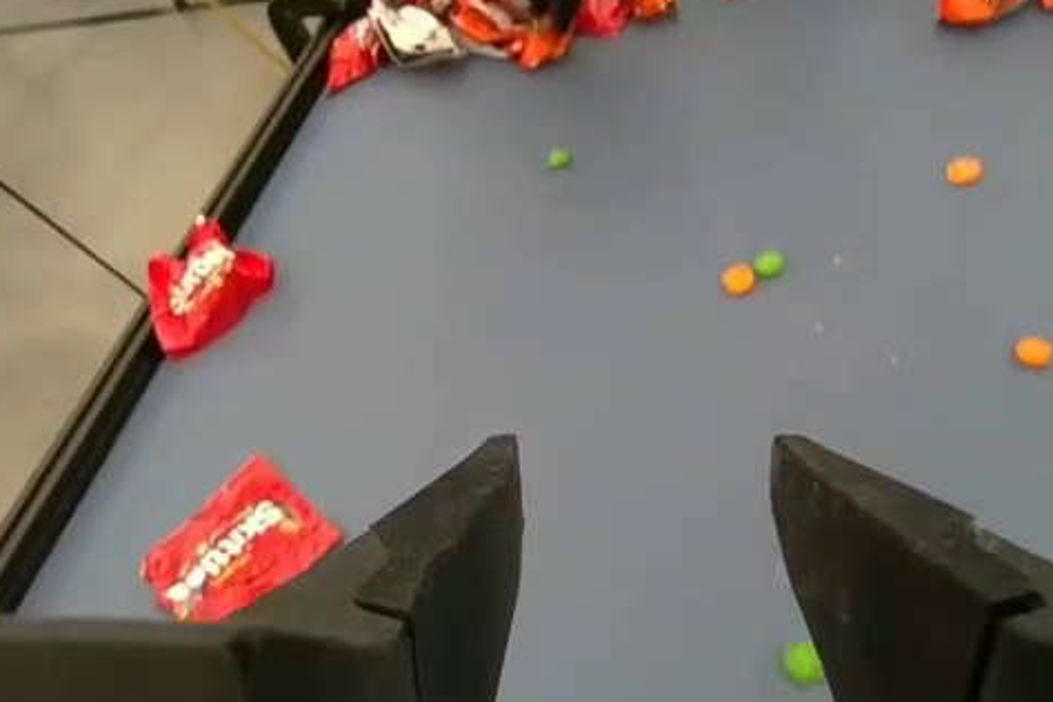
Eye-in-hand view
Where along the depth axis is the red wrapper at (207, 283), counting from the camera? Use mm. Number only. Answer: 423
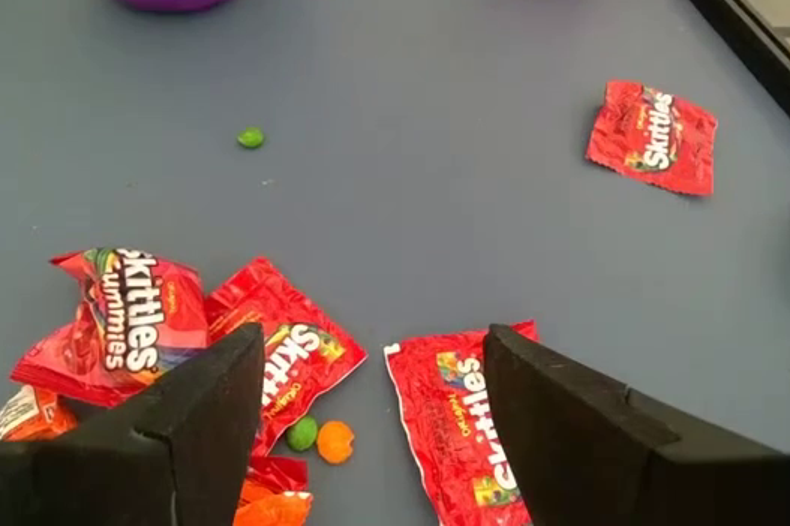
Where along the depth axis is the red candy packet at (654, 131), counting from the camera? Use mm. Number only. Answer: 303
